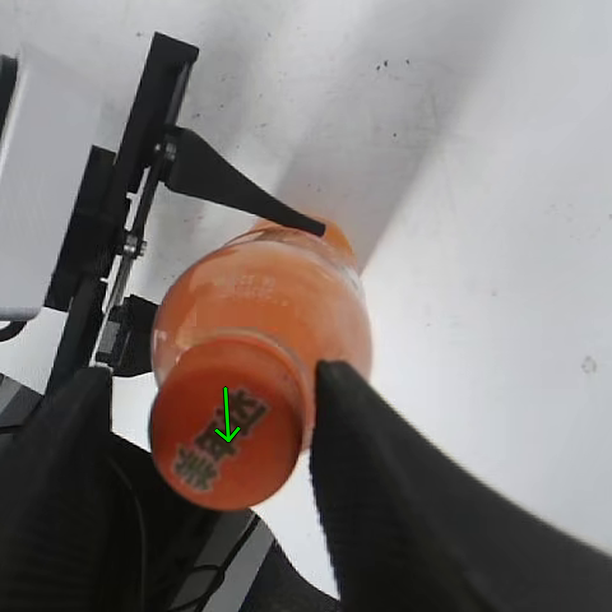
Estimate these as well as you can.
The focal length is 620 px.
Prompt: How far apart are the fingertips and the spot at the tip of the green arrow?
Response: Approximately 1.1 cm.

